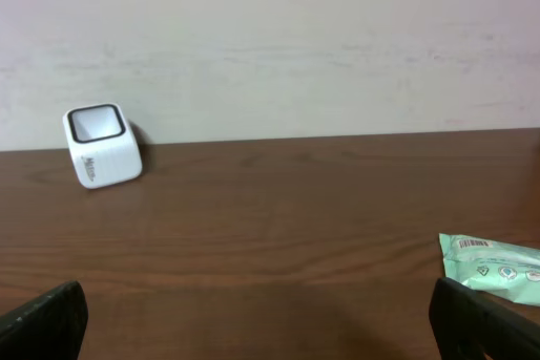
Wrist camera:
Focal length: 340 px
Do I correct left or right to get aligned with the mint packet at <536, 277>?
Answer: Right.
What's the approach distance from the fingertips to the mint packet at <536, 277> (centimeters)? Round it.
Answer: About 16 cm.
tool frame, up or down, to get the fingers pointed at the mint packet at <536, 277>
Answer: Down.
